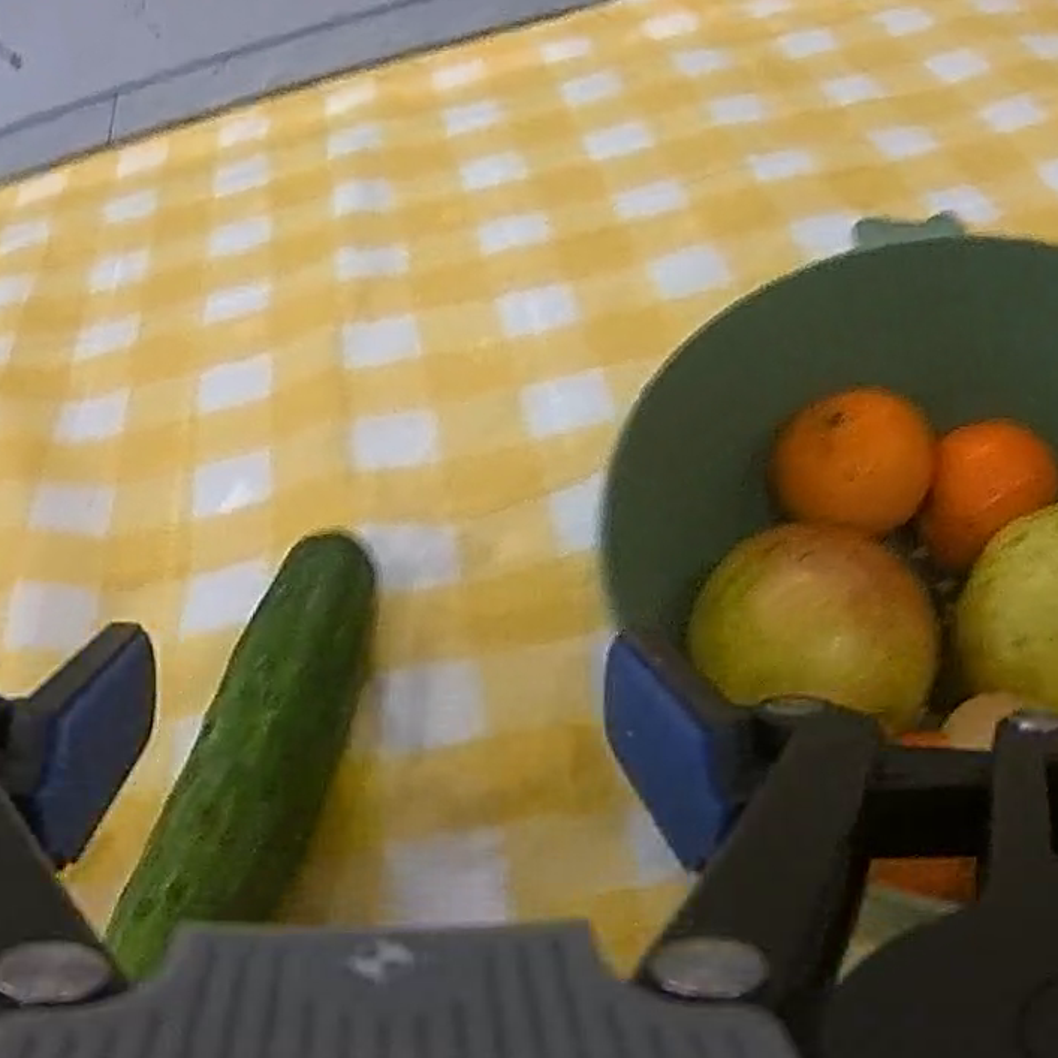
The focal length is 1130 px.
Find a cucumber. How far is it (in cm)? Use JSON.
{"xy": [229, 843], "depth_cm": 25.6}
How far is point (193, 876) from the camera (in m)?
0.249
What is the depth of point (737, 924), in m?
0.062
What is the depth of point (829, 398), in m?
0.290
